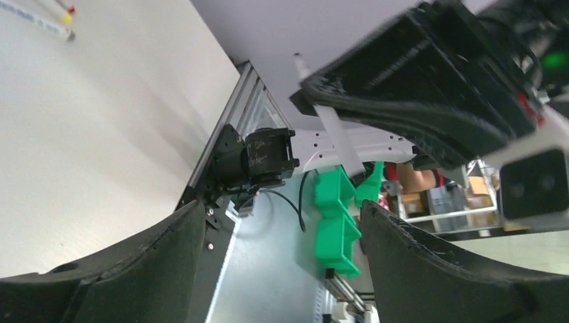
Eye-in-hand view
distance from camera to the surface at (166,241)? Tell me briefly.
The camera is separated from the surface at (166,241) by 10 cm.

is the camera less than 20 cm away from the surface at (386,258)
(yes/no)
yes

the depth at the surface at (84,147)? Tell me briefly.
The estimated depth of the surface at (84,147) from the camera is 36 cm.

